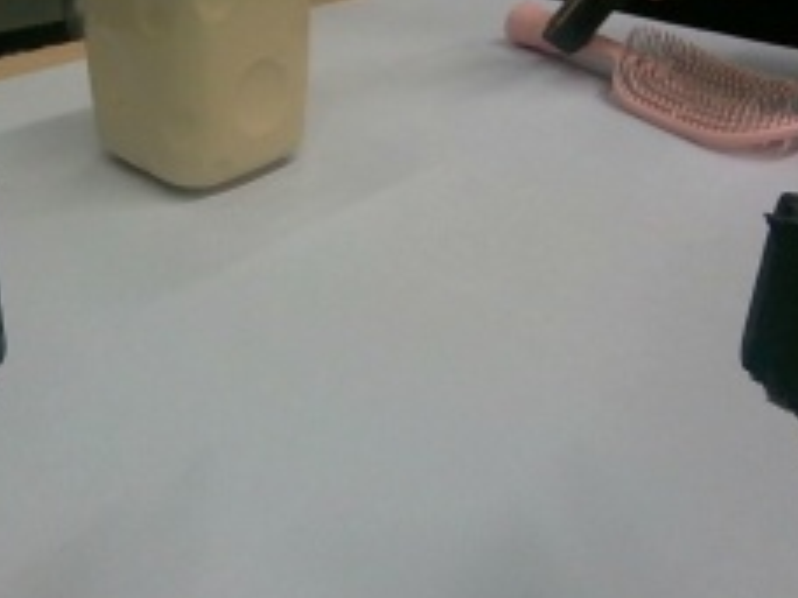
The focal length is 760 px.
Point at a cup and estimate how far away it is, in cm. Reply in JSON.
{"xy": [194, 40], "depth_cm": 30.1}
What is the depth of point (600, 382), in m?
0.240
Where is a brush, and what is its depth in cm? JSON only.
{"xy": [708, 85], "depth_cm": 44.7}
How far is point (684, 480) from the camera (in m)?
0.206
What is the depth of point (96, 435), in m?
0.212
